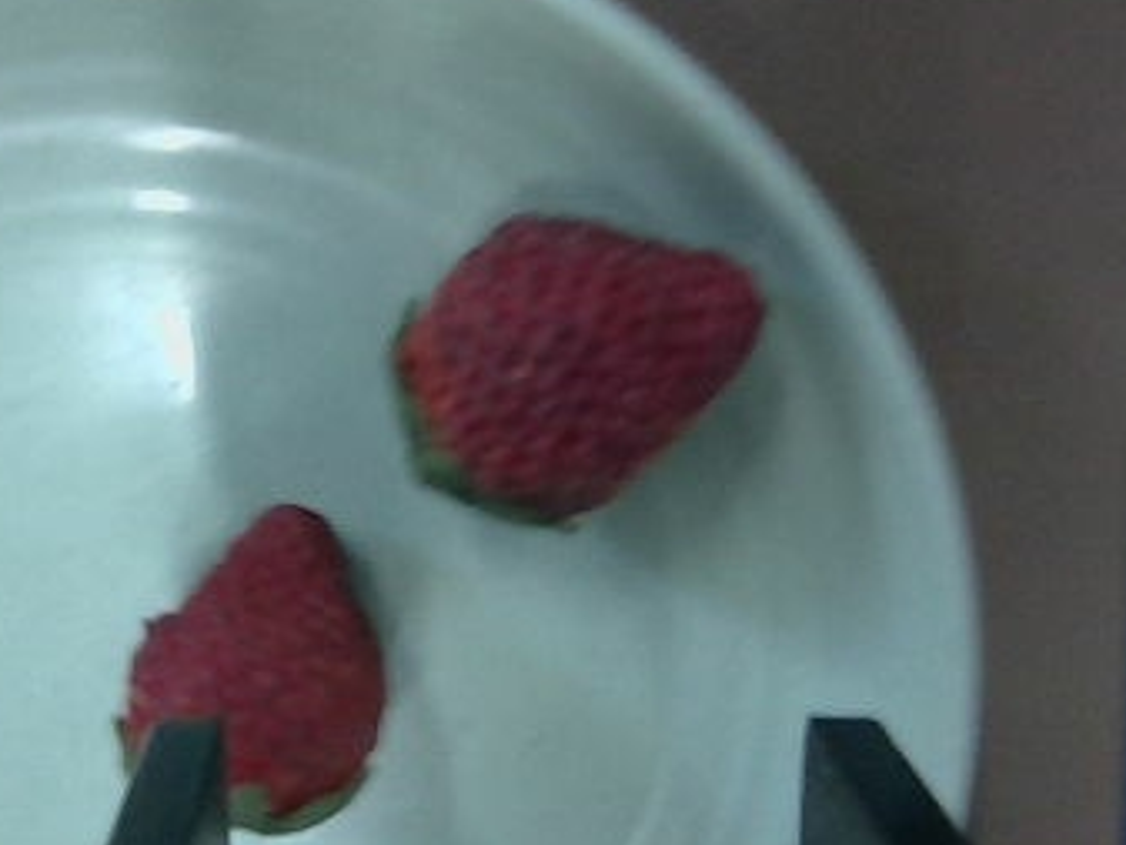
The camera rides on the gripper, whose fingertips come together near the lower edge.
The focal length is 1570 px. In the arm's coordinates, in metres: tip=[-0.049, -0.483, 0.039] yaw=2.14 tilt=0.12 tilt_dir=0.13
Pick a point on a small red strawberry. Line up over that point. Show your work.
Small red strawberry: pixel (268, 649)
Spot straight below the gripper: (518, 651)
Offset right in the image ≈ -0.027 m
Offset up in the image ≈ 0.011 m
Image right, in the arm's axes = (cos(yaw), sin(yaw)) = (cos(2.14), sin(2.14)) = (-0.539, 0.842)
Image up, in the arm's axes = (-sin(yaw), cos(yaw)) = (-0.842, -0.539)
Move = offset right · image right + offset up · image up = -0.027 · (-0.539, 0.842) + 0.011 · (-0.842, -0.539) = (0.005, -0.029) m
Target = tip + move = (-0.049, -0.483) + (0.005, -0.029) = (-0.044, -0.512) m
Distance to move = √(0.005² + (-0.029)²) = 0.029 m
Lined up before moving (within 0.02 m)? 0.029 ≥ 0.02, so no
